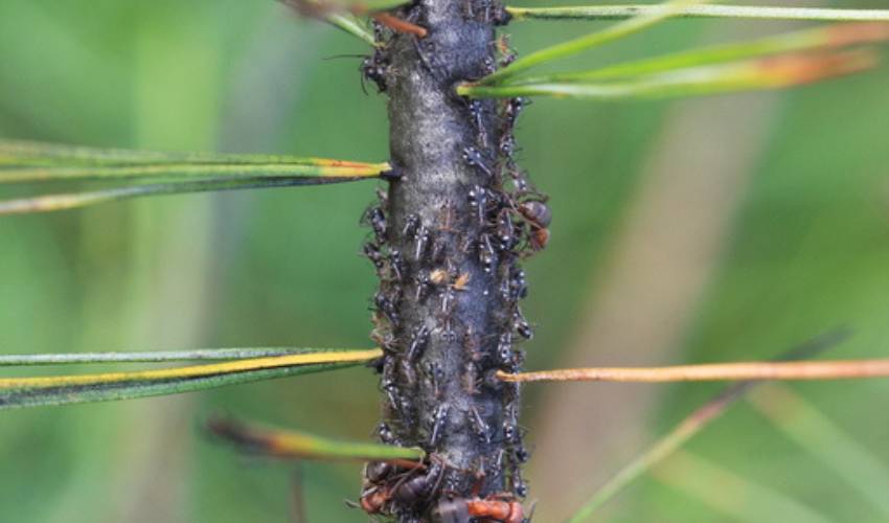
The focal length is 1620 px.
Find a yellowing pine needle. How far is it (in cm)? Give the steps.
Location: (696, 78)
Opposite edges: (457, 91), (874, 60)
Size in pixels = √((874 - 457)² + (91 - 60)²) = 418 px
Actual size ≈ 3.7 cm
Distance = focal length · actual size / size in pixels = 1620 · 3.7 / 418 = 14.3 cm
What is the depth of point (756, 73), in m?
0.139
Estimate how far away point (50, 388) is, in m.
0.189
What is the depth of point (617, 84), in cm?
16.4
